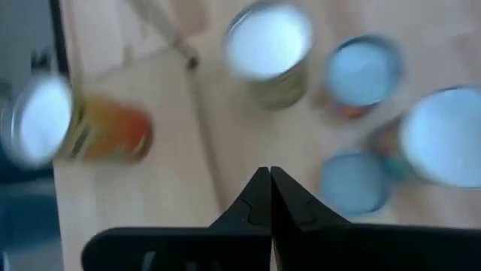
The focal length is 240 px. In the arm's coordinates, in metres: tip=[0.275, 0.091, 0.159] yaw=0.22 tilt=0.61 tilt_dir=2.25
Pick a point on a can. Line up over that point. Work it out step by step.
Can: pixel (269, 32)
Spot straight below the gripper: (297, 181)
Error right in the picture ~ -0.010 m
Error up in the picture ~ 0.118 m
Picture right, in the arm's axes = (cos(yaw), sin(yaw)) = (cos(0.22), sin(0.22)) = (0.976, 0.218)
Picture up, in the arm's axes = (-sin(yaw), cos(yaw)) = (-0.218, 0.976)
Move = error right * picture right + error up * picture up = -0.010 * (0.976, 0.218) + 0.118 * (-0.218, 0.976) = (-0.035, 0.113) m
New position = tip + move = (0.275, 0.091) + (-0.035, 0.113) = (0.240, 0.204) m
Length of the move = sqrt((-0.035)**2 + 0.113**2) = 0.118 m
Lined up before moving (within 0.02 m)? 0.118 >= 0.02, so no
